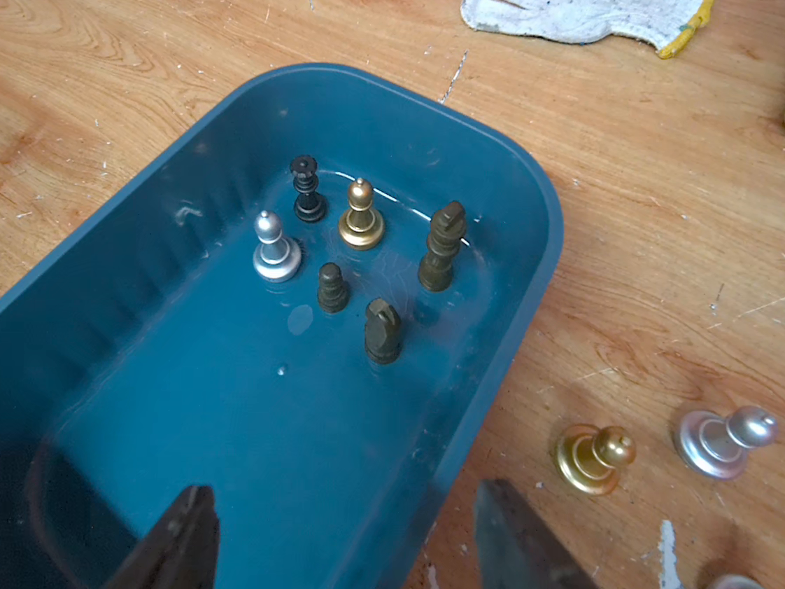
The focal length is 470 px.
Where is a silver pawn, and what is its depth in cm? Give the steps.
Pixel: (278, 256)
Opposite edges: (277, 216), (277, 281)
Apparent span = 281 - 216 = 65 px
Actual span ≈ 3.5 cm
Distance from the camera = focal length · actual span / apparent span = 470 · 3.5 / 65 = 25.3 cm
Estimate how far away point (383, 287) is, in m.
0.245
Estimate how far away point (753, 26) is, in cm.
34.7
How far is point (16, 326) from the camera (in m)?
0.183
